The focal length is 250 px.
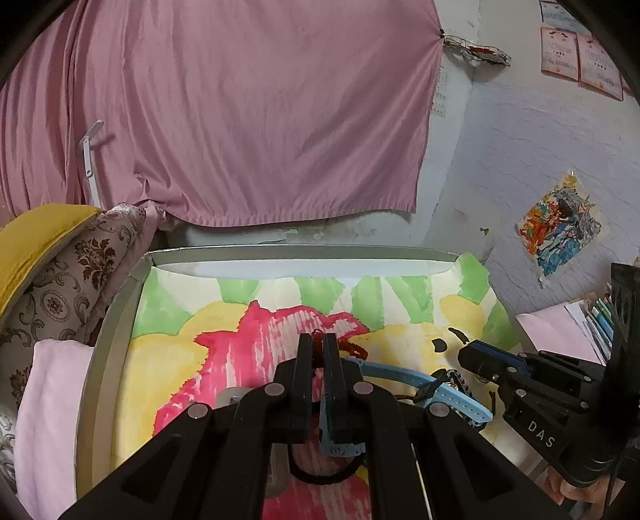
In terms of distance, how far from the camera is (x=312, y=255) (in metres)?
0.23

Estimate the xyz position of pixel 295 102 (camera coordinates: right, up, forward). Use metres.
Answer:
(-0.080, 0.683, 0.777)

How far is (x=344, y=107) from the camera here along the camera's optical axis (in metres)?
0.81

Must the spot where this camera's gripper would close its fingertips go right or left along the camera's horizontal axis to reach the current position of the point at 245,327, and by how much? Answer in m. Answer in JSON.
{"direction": "left", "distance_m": 0.055}

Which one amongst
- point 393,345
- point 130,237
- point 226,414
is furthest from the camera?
point 130,237

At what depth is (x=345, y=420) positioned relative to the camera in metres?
0.07

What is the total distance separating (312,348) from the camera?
0.373ft

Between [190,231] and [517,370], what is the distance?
48.44 inches

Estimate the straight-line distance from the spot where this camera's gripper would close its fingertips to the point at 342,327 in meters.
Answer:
0.07

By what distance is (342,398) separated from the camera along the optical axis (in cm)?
7.5

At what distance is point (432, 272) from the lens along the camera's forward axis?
0.868ft

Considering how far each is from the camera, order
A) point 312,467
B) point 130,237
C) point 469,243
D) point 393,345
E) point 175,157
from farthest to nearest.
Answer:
point 469,243
point 175,157
point 130,237
point 393,345
point 312,467

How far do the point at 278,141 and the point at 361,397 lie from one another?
1015 mm

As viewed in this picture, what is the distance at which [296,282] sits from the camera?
228 mm

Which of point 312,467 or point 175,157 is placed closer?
point 312,467

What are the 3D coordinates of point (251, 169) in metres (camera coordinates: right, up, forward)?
(-0.275, 0.458, 0.937)

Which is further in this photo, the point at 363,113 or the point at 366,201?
the point at 366,201

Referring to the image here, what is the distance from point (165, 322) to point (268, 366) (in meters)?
0.09

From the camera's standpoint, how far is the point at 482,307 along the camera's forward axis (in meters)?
0.22

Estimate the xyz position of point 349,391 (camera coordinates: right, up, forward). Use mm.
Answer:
(11, -38, 76)

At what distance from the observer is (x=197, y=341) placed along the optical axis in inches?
6.54

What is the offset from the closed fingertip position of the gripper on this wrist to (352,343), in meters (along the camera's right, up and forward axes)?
(0.028, -0.016, 0.055)

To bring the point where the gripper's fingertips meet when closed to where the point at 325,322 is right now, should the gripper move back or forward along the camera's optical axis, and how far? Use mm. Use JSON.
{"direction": "forward", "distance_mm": 69}

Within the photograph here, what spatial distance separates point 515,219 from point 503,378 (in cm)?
96.2

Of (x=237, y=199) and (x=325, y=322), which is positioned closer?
(x=325, y=322)

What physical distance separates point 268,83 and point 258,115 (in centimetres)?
14.5

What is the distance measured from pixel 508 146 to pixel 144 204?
1.52 meters
